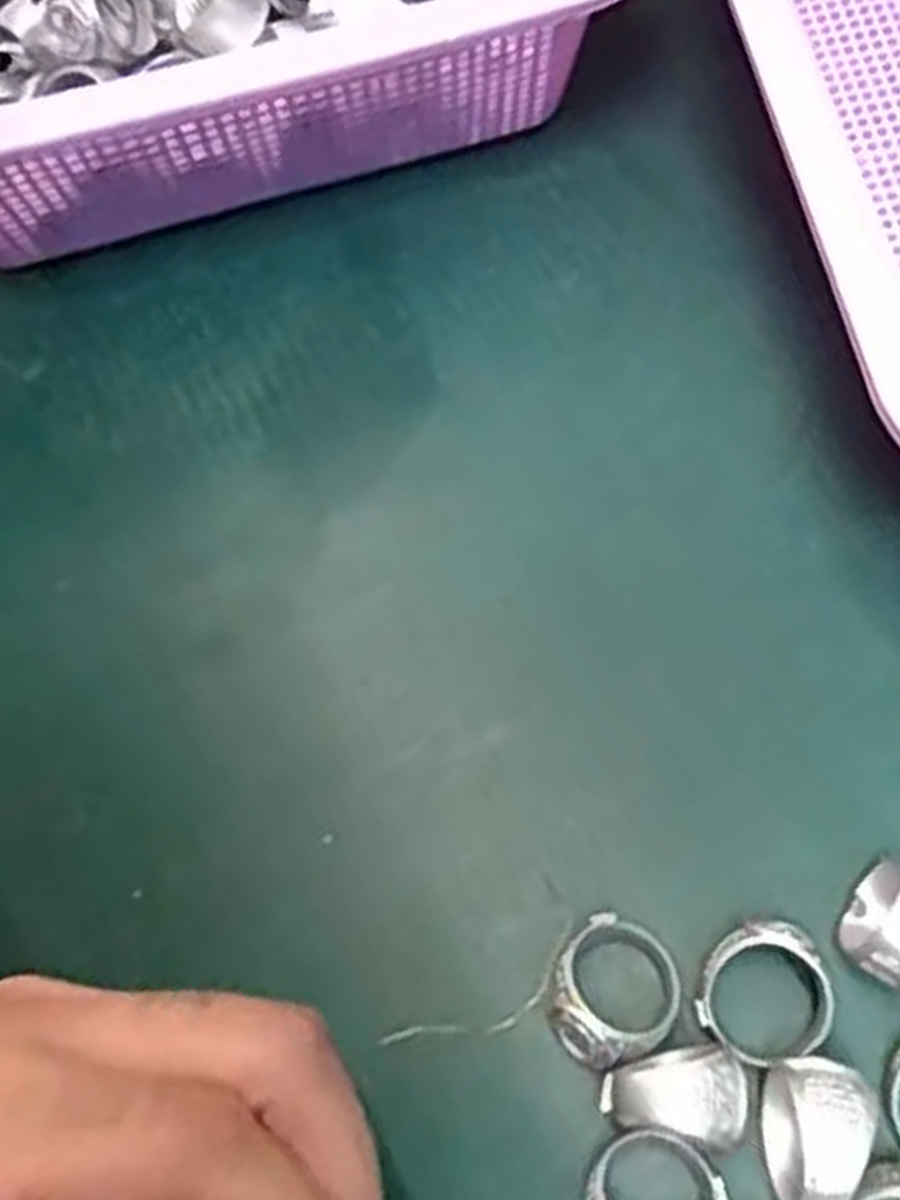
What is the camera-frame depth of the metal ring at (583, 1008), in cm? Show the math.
Edges: (607, 911), (607, 1074)
Physical size across the view ≈ 3.3 cm
Size in the image = 1074 - 911 = 163 px
Focal length ≈ 1290 px
Depth = focal length × physical size / size in the image = 1290 × 3.3 / 163 = 26.1 cm
